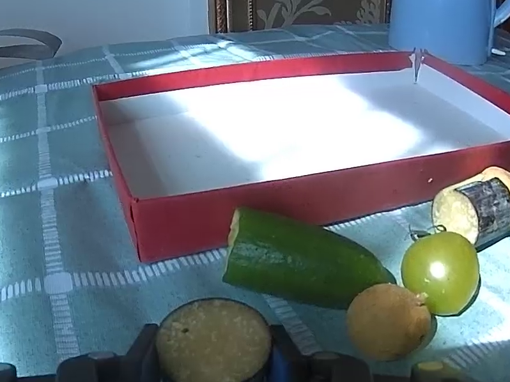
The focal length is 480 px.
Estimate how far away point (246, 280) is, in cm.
19.5
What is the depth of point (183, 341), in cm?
13.0
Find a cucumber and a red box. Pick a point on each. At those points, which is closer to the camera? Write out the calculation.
Cucumber: at (278, 255), depth ≈ 18.7 cm
Red box: at (321, 140), depth ≈ 32.8 cm
Depths: 18.7 < 32.8
Closer to the camera: cucumber
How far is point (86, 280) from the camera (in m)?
0.209
